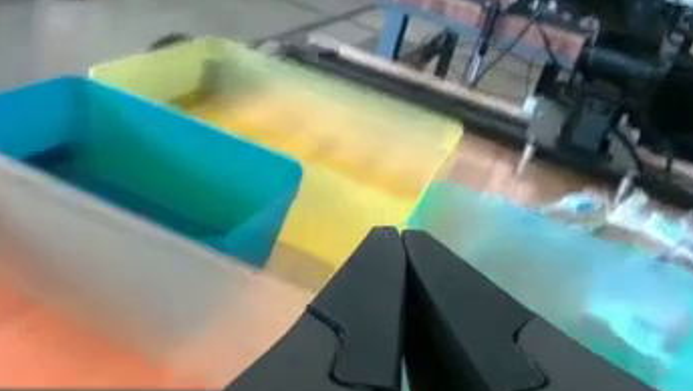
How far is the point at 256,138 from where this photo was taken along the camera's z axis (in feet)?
2.107

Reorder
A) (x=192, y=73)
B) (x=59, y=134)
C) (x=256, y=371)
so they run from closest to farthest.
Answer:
1. (x=256, y=371)
2. (x=59, y=134)
3. (x=192, y=73)

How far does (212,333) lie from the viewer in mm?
324

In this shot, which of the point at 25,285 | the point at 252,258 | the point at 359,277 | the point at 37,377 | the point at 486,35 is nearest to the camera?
the point at 359,277

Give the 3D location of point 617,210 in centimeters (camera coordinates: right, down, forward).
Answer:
(27.9, 1.5, 67.5)

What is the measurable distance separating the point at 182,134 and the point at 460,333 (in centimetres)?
40.0

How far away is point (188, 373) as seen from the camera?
33.7cm

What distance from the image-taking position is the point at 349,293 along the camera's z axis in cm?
8.1

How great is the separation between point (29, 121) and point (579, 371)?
0.440 metres

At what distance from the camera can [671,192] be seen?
73.8cm

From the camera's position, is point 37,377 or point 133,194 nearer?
point 37,377

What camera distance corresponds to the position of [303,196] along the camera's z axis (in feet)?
1.445

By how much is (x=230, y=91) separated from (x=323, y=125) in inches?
3.96

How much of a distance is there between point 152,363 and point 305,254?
148 mm

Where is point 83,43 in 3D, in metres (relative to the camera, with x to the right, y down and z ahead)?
(-1.441, -0.834, 3.506)

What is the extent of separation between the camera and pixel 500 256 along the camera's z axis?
1.391ft

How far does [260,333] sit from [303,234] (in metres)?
0.147

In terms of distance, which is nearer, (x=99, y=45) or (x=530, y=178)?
(x=530, y=178)

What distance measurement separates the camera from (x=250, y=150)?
432mm

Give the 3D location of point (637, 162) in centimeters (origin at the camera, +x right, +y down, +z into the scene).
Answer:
(33.6, -3.9, 75.5)

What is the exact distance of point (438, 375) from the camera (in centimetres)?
8.0

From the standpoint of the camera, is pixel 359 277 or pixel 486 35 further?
pixel 486 35
